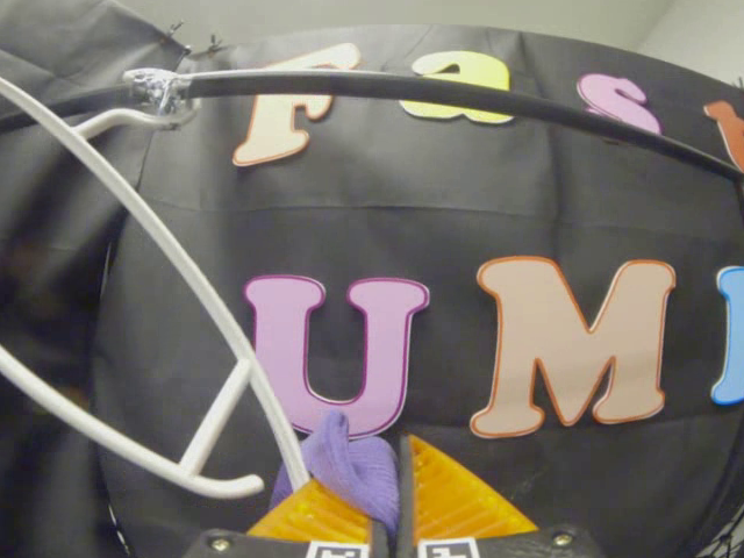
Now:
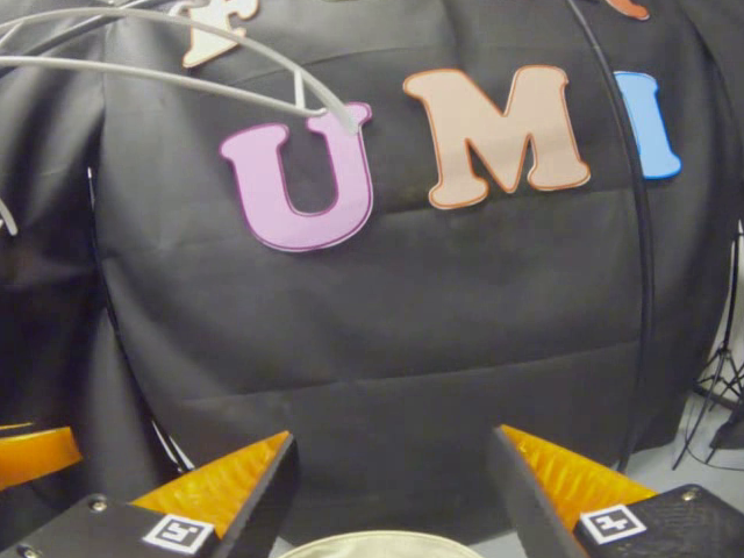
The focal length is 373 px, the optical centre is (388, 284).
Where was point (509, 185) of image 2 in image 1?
[570, 417]
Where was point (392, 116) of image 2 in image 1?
[452, 309]
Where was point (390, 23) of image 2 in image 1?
[480, 169]
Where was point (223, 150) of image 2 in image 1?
[249, 291]
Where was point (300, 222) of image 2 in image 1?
[313, 405]
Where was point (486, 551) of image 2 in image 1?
out of view
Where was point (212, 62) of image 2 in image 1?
[264, 167]
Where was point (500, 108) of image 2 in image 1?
[588, 321]
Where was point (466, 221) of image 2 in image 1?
[506, 448]
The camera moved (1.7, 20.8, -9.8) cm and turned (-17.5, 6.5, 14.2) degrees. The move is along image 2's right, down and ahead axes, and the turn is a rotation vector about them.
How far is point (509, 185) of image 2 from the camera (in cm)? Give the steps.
Same point in image 1: (570, 417)
Lens distortion: too large to triangulate
Estimated depth ≈ 65.3 cm
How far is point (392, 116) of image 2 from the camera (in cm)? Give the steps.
Same point in image 1: (452, 309)
Lens distortion: too large to triangulate
Estimated depth ≈ 61.8 cm
